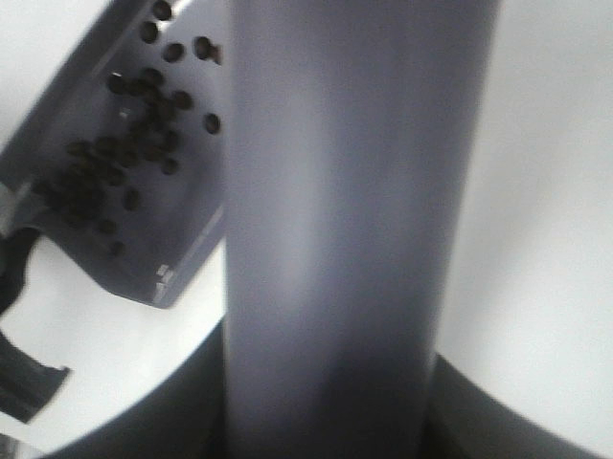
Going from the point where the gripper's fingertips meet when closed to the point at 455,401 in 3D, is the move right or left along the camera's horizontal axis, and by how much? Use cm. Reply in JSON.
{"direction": "right", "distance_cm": 2.3}

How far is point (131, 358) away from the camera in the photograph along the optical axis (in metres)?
0.282

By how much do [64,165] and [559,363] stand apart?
267 mm

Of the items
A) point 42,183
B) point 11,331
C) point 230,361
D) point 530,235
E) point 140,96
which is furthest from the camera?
point 11,331

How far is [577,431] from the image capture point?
23.6cm

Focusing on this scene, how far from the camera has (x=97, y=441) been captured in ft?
0.206

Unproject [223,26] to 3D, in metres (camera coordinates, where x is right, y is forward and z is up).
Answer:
(-0.038, 0.220, 0.086)

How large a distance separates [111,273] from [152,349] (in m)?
0.050

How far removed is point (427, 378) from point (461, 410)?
0.010 metres

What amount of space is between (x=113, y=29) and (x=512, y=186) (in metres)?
0.199

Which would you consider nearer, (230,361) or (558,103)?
(230,361)

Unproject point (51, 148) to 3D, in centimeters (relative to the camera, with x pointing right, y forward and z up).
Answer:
(-13.4, 25.4, 3.4)

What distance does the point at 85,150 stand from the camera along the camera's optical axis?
0.822ft

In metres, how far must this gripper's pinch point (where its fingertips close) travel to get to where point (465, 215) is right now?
0.126

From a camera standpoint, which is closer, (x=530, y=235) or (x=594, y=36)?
(x=594, y=36)

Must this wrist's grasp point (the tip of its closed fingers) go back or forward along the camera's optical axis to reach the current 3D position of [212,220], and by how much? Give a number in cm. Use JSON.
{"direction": "forward", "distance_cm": 12.7}

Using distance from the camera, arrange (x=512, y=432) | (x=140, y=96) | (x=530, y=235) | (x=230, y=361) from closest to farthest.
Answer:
(x=512, y=432) → (x=230, y=361) → (x=530, y=235) → (x=140, y=96)

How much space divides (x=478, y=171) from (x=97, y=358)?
0.238m

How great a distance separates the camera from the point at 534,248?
217 millimetres

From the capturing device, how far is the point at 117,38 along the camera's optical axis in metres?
0.232

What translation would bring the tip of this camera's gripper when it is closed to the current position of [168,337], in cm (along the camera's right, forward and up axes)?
(-7.9, 15.2, -3.9)

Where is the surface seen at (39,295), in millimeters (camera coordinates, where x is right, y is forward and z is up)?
(-155, 282, -48)

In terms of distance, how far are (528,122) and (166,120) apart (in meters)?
0.166

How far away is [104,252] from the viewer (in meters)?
0.266

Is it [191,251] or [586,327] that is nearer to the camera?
[586,327]

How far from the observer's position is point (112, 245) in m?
0.264

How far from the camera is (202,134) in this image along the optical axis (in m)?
0.236
